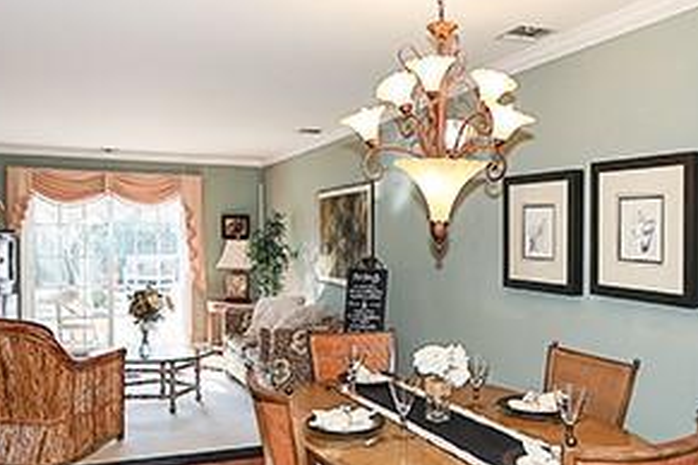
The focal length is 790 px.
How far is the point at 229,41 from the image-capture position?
4.43m

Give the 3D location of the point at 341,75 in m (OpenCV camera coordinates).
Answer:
(-0.04, -1.01, 5.27)

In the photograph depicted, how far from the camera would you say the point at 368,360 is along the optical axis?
4.12 m

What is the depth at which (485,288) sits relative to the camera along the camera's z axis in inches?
198

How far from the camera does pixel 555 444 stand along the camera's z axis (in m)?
2.58

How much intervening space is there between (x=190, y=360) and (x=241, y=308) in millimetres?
2485

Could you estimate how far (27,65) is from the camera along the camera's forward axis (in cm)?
510

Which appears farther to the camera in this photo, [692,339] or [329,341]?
[329,341]

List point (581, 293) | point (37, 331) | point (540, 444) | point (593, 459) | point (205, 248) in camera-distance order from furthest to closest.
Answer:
point (205, 248)
point (37, 331)
point (581, 293)
point (540, 444)
point (593, 459)

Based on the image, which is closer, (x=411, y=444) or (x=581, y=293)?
(x=411, y=444)

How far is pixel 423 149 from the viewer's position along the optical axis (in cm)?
292

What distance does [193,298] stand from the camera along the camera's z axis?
32.8ft

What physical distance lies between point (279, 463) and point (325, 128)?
17.2 feet

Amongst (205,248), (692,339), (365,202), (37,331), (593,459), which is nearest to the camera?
(593,459)

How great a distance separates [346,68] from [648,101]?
2.02 metres

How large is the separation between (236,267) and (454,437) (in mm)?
7298

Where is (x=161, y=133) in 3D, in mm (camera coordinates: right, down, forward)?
(-1851, -970, 8047)

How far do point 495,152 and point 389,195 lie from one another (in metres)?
3.74

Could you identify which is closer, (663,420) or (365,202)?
(663,420)

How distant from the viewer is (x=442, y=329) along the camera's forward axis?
18.4 feet

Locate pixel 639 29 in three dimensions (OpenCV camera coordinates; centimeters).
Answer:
(136, -94, 372)

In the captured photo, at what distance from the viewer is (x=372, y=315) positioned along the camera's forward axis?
6403 millimetres

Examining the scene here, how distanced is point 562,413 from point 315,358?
5.28 feet
